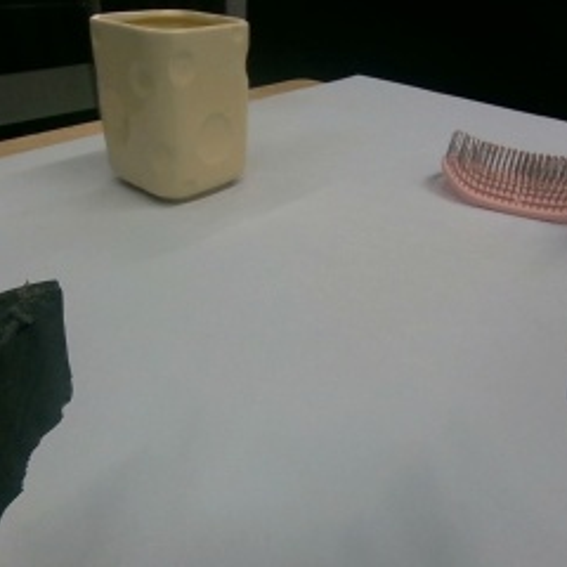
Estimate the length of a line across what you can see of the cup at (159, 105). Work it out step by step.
Physical span: about 9.8 cm
Edges: (100, 105), (246, 105)
Span in the image = 246 - 100 = 146 px
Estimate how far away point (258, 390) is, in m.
0.212
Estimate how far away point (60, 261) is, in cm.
28.7
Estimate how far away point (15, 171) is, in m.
0.392
